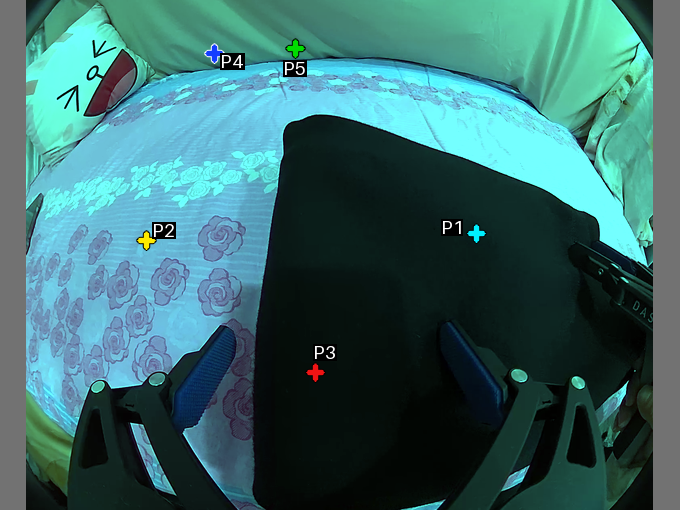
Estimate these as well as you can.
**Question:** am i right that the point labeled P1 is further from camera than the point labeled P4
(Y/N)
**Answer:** N

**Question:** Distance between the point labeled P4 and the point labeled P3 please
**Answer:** 63.2 centimetres

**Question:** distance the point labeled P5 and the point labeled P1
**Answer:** 52.7 centimetres

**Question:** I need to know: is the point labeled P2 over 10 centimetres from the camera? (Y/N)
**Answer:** Y

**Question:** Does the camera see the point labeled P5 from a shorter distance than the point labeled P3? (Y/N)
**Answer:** N

